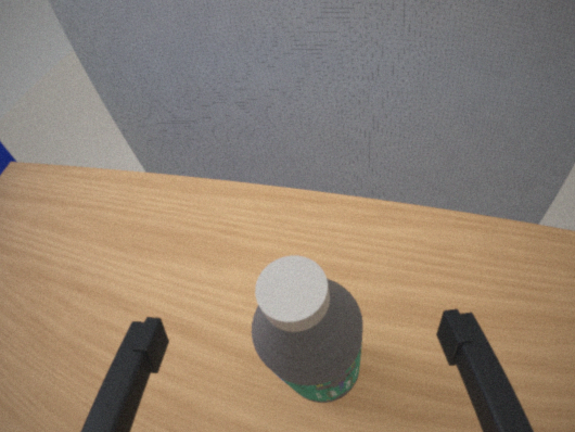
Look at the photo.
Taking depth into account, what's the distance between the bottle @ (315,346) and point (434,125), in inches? That's roughly 23.6 in.
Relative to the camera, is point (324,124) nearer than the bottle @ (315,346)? no
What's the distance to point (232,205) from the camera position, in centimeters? It's 39.0 cm away.
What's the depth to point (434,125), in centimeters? Around 62.4 cm.
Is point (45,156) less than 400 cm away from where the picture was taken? yes
